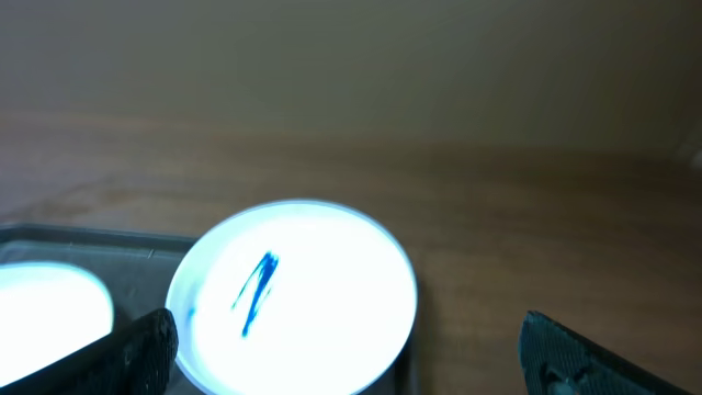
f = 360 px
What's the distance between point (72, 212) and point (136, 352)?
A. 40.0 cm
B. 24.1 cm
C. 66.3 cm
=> A
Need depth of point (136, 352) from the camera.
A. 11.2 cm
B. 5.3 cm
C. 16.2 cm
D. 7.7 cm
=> D
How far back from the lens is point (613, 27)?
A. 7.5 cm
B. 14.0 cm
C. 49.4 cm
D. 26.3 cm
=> C
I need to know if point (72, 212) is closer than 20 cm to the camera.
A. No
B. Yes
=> A
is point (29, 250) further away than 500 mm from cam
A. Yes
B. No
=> B
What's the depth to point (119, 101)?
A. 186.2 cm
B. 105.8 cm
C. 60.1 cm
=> C
